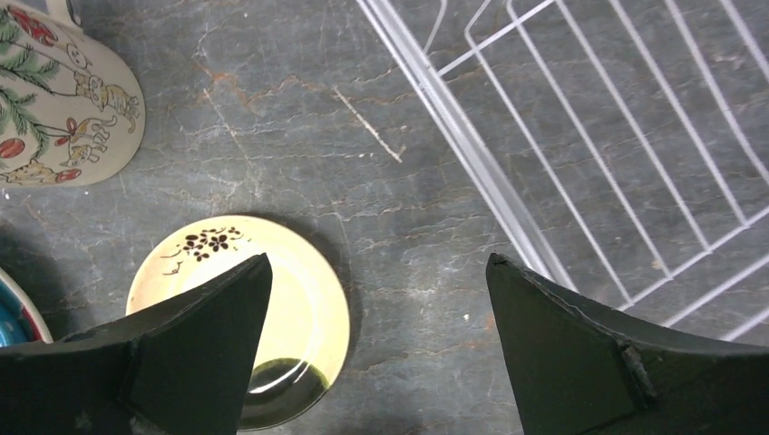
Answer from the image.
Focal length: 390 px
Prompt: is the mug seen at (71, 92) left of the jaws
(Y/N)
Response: Y

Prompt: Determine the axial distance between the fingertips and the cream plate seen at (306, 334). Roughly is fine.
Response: roughly 1 inch

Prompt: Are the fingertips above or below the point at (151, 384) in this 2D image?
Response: above

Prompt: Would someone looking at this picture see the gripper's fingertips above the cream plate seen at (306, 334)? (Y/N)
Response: Y

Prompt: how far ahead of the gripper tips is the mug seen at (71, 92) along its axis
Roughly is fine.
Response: roughly 4 inches

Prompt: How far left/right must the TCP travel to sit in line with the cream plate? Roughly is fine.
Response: 2 inches left

